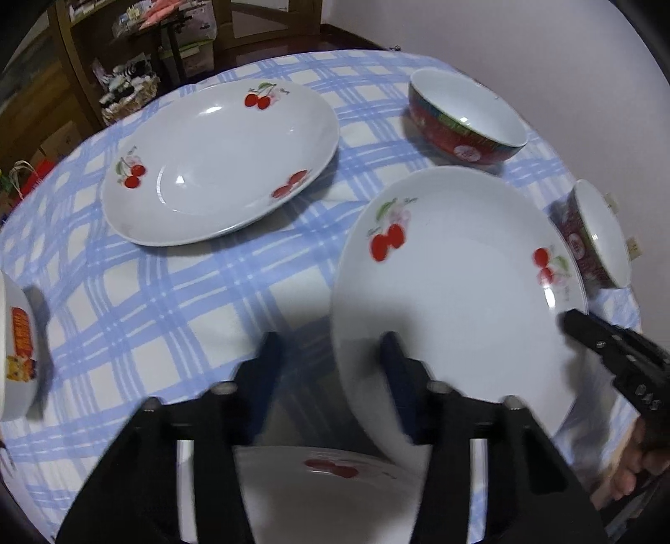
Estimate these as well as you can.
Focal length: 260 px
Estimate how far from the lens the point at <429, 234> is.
Its depth is about 149 mm.
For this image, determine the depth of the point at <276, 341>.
I'd estimate 109 mm.
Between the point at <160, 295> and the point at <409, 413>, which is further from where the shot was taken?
Probably the point at <160, 295>.
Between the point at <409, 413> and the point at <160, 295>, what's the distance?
Around 135 mm, point to point.
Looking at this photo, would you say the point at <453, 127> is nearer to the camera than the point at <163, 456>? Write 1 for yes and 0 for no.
0
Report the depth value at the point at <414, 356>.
Maybe 129 mm.
